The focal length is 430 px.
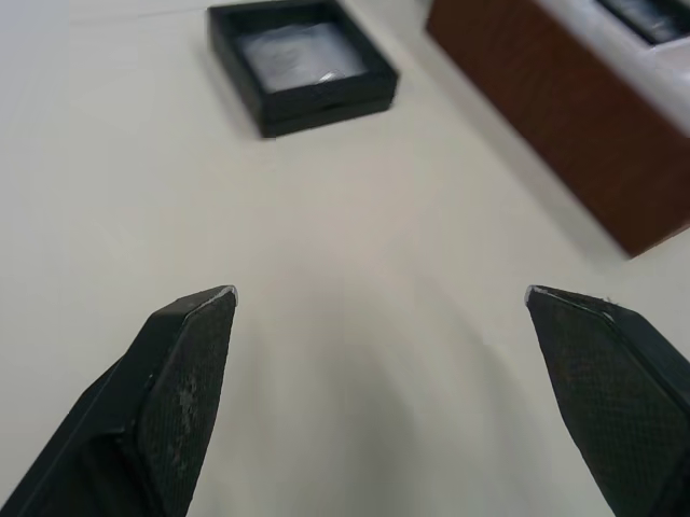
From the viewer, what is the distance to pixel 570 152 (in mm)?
189

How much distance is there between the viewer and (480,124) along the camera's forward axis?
219 millimetres

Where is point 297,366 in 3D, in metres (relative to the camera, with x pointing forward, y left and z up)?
(0.137, 0.016, -0.035)

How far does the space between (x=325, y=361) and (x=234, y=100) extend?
0.431ft

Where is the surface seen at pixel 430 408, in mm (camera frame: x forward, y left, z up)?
(138, -27, -49)

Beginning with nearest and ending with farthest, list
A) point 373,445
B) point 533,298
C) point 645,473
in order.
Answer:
point 645,473, point 533,298, point 373,445

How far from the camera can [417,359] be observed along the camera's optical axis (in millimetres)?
146

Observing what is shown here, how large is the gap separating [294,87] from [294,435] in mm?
139

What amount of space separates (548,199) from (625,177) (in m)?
0.034

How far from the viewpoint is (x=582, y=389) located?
0.079 meters

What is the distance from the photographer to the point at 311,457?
4.86 inches

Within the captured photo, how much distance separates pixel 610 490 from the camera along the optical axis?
0.071 meters

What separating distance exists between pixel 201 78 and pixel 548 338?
19.2cm

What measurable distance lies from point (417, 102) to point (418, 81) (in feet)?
0.059

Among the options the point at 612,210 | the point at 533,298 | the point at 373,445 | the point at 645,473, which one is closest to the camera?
the point at 645,473

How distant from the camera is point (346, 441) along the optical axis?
0.424 ft

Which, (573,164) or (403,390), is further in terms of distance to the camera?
(573,164)

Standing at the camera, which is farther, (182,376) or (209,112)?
(209,112)

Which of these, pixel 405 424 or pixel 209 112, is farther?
pixel 209 112

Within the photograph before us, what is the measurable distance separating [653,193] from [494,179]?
6.3 centimetres

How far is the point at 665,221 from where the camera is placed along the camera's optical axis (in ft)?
0.539

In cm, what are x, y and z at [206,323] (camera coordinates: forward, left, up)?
(8.1, 2.6, -1.3)

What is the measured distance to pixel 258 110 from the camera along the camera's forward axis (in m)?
0.181
